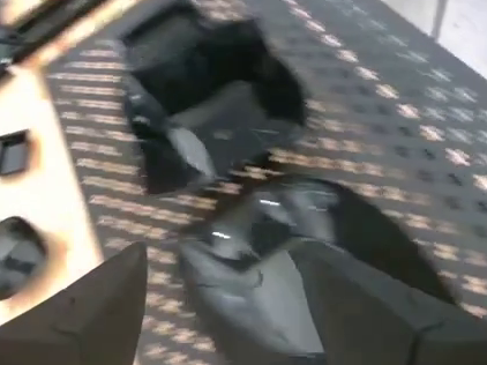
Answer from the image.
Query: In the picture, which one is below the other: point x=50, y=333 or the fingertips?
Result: In the picture, point x=50, y=333 is below the fingertips.
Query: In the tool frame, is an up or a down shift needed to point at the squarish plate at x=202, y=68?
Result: In gripper coordinates, the vertical direction toward the squarish plate at x=202, y=68 is up.
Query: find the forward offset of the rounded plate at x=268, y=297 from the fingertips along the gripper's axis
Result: 3.2 centimeters from the fingertips.
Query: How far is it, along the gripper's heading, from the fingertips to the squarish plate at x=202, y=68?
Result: 13.1 centimeters ahead.
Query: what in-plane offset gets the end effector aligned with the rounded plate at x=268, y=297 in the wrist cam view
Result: Move the gripper 2.0 centimeters right and 3.7 centimeters down.
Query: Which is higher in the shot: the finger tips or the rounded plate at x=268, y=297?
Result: In the shot, the finger tips appear higher than the rounded plate at x=268, y=297.
